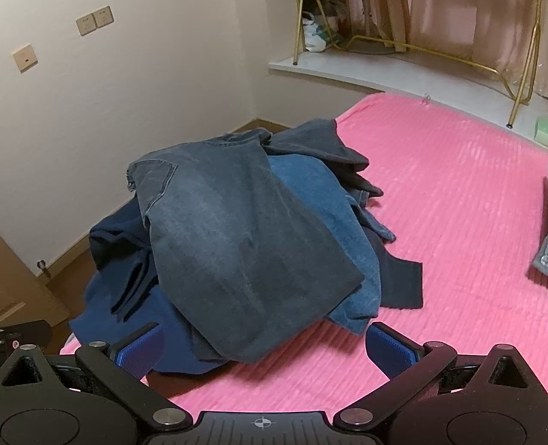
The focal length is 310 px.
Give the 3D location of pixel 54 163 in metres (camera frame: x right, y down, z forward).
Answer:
(-0.992, -0.293, 1.169)

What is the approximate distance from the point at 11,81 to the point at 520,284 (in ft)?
5.563

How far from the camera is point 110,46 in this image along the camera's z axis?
3.776 ft

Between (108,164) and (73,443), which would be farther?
(108,164)

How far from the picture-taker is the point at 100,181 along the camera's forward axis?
4.577ft

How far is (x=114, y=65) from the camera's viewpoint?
3.967 feet

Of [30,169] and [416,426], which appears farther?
[30,169]

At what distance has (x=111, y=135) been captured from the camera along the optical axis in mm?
1350

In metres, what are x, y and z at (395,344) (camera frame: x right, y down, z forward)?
(0.043, 0.042, 0.100)

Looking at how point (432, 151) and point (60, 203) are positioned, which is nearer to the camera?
point (432, 151)

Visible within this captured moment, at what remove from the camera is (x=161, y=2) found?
1216 mm

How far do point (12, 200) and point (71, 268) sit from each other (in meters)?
0.481

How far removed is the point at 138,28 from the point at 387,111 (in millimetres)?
1209

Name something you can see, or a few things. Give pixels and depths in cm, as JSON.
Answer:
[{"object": "gold clothes rack", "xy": [433, 51], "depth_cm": 122.4}]

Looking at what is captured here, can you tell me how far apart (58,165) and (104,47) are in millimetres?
584

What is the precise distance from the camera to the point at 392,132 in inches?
28.09

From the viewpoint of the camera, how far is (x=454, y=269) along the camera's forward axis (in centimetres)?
43.8

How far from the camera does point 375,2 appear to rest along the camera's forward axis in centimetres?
129.4
